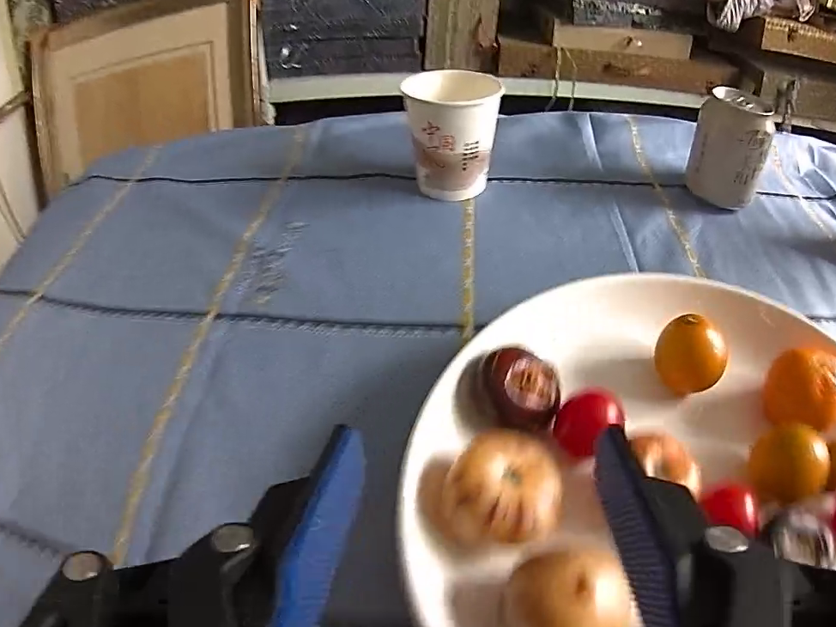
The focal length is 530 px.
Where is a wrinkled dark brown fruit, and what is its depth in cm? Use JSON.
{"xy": [520, 386], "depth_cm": 22.1}
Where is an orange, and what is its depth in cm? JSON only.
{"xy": [807, 386], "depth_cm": 21.3}
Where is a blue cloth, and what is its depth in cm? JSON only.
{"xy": [215, 301], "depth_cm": 30.2}
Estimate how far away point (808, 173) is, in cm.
46.2
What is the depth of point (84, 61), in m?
0.90
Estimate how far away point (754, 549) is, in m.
0.07
